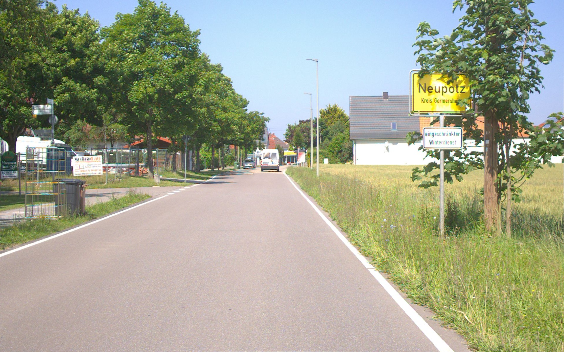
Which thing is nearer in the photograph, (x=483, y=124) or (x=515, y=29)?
(x=515, y=29)

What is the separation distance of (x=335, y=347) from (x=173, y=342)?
134cm

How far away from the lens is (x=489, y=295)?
1014 centimetres

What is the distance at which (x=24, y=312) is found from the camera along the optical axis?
1001 cm

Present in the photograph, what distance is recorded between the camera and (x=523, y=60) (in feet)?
47.4

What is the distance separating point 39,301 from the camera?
10801 mm

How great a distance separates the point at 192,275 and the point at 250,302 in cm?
269

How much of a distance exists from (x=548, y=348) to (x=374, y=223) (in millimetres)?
11519

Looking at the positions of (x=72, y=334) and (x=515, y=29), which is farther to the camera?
(x=515, y=29)

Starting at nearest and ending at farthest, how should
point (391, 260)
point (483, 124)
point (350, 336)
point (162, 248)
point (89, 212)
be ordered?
point (350, 336) < point (391, 260) < point (483, 124) < point (162, 248) < point (89, 212)

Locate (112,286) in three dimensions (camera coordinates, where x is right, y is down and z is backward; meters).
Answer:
(-2.02, 1.36, -12.10)

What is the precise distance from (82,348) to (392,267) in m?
6.27

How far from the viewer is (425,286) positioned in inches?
434

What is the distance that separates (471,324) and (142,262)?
22.7 ft

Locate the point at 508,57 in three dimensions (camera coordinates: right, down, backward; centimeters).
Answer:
(331, -166, -1461)

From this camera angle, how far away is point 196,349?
8.03m

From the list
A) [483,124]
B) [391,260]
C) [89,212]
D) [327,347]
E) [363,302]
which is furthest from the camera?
[89,212]

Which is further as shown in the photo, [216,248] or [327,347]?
[216,248]

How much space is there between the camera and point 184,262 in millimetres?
14957

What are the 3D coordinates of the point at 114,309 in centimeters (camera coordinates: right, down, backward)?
(-168, 137, -1016)

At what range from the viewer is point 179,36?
5748cm

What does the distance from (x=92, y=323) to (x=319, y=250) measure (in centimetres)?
782

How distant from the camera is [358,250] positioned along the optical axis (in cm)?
1683
